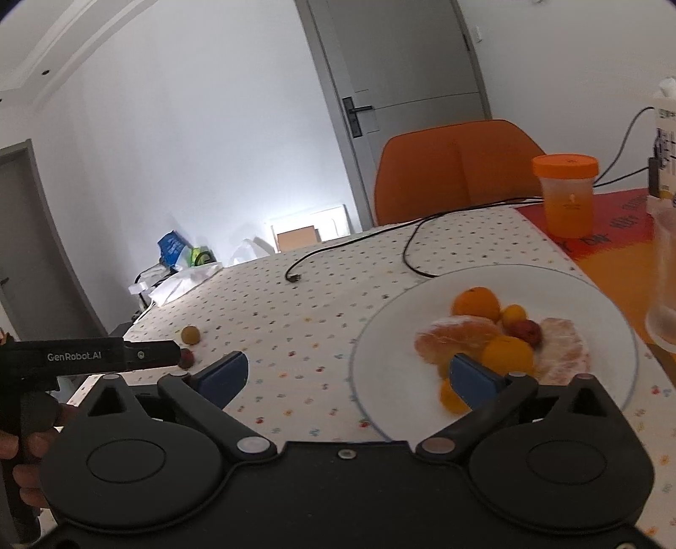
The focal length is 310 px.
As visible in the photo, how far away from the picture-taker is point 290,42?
1383 millimetres

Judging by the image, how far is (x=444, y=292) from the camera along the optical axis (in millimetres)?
283

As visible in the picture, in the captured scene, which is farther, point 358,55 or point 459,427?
point 358,55

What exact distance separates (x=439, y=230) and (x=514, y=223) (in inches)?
5.02

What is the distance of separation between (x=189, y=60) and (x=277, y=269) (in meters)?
1.797

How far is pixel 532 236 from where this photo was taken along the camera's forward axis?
385mm

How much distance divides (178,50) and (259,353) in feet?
6.852

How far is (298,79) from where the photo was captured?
1.489 meters

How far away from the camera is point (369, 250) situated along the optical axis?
0.512 meters

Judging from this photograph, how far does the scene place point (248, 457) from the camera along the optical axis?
0.171 feet

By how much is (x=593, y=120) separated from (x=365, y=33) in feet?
4.171

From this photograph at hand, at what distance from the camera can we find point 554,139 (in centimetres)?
96.0

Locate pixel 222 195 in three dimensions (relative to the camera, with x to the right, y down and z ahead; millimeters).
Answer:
(-785, -529, 1820)

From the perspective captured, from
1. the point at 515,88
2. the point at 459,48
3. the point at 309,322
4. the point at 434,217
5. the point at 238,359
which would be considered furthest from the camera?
the point at 459,48

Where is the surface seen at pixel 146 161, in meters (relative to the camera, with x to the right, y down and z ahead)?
(-1.362, -0.802, 1.719)

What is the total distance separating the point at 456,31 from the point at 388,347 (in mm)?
1867

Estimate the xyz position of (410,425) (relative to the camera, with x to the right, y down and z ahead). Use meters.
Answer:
(0.039, 0.090, 0.178)

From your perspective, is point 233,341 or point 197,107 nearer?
point 233,341

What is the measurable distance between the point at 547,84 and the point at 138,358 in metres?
1.360

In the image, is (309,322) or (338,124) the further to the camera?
(338,124)

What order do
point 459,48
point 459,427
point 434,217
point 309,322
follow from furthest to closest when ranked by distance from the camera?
point 459,48, point 434,217, point 309,322, point 459,427

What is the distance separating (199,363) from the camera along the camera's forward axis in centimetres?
34.3

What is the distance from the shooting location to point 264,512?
1.52 inches
